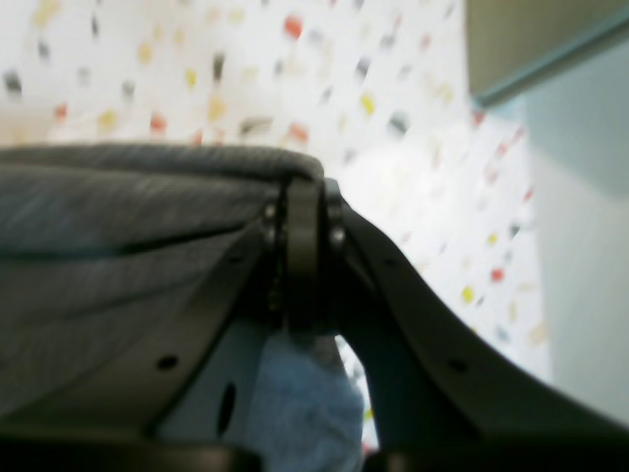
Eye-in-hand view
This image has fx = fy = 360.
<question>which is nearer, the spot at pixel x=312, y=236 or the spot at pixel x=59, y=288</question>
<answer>The spot at pixel x=312, y=236.</answer>
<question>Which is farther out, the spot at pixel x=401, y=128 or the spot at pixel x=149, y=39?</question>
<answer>The spot at pixel x=401, y=128.</answer>
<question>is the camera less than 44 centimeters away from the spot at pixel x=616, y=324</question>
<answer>Yes.</answer>
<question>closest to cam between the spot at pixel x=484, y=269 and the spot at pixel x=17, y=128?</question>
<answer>The spot at pixel x=17, y=128.</answer>
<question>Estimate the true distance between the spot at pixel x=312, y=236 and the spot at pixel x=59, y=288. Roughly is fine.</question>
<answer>11 centimeters.</answer>
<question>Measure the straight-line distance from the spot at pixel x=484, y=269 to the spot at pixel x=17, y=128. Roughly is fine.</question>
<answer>27 centimeters.</answer>
